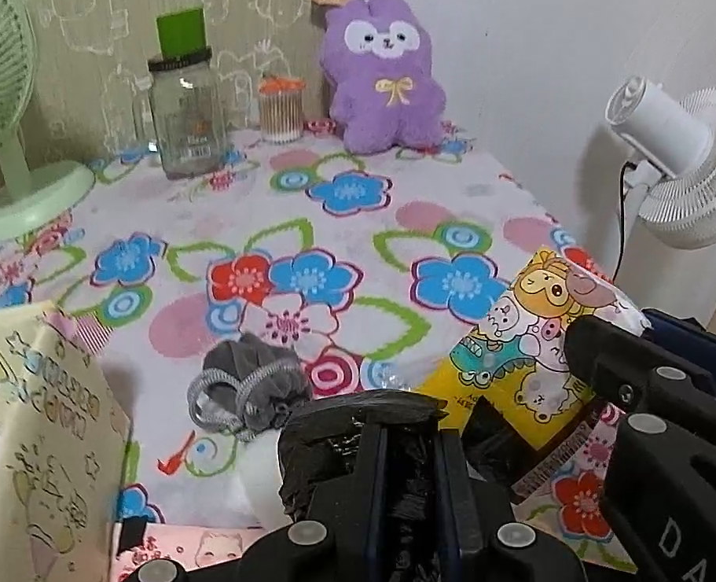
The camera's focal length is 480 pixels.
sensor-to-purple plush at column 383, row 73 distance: 51.3 centimetres
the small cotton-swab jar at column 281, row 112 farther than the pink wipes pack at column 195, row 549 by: 36.7 centimetres
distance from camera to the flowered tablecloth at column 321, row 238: 40.6 centimetres
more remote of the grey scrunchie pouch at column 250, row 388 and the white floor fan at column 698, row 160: The white floor fan
